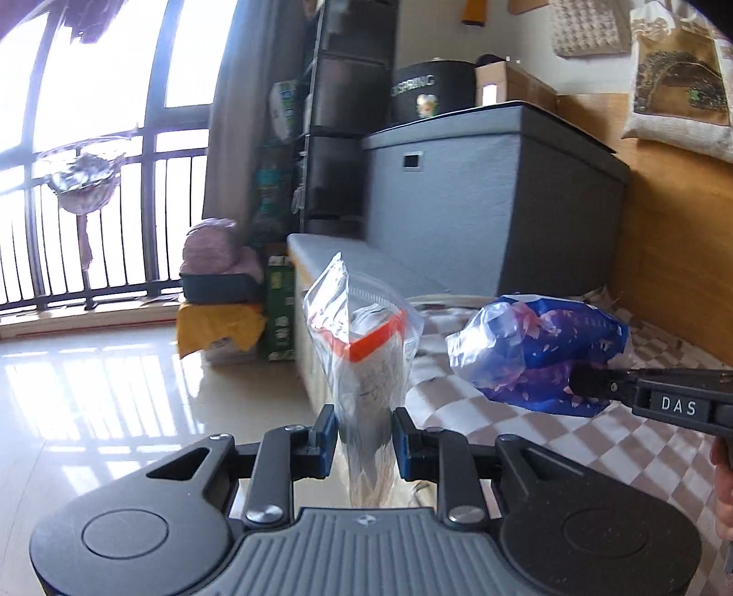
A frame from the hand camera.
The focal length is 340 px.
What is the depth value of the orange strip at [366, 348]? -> approx. 12.3cm
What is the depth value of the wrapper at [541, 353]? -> approx. 18.3cm
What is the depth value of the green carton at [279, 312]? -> approx. 131.8cm
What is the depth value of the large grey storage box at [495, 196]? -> approx. 50.9cm
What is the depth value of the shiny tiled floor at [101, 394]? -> approx. 104.1cm
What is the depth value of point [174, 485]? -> approx. 6.4cm
